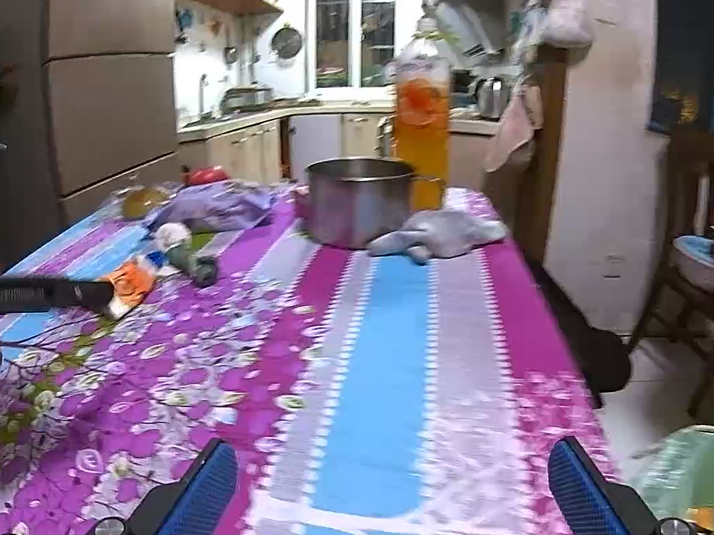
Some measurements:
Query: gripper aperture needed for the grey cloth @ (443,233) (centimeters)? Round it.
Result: ~6cm
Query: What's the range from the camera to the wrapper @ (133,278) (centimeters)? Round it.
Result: ~38cm
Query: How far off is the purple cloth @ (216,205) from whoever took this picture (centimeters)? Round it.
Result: ~53cm
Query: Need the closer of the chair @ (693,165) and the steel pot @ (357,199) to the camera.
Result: the steel pot
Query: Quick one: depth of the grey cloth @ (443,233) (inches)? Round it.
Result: ~18in
